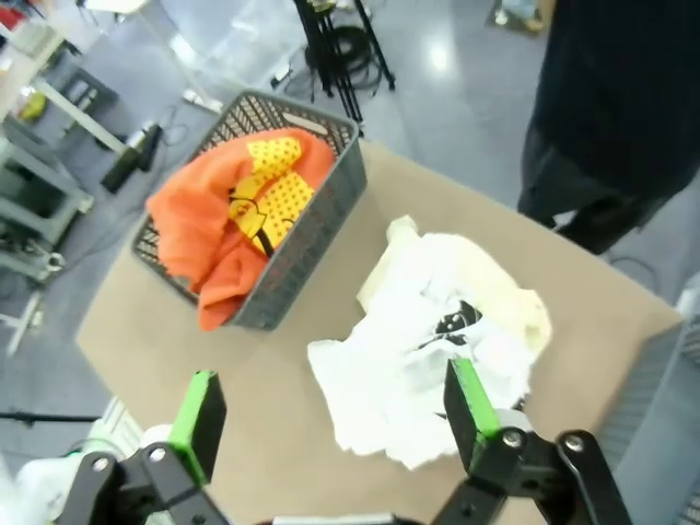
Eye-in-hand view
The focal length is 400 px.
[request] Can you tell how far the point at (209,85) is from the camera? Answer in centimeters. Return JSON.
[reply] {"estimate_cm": 200.4}
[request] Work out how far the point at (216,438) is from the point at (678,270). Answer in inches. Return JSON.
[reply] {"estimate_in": 67.2}
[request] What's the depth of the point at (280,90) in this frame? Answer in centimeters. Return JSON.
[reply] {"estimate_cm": 184.4}
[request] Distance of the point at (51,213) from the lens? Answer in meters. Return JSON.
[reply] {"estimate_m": 1.813}
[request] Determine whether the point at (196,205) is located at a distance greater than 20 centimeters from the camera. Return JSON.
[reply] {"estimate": true}
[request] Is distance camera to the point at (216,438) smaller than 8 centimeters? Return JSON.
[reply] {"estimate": false}
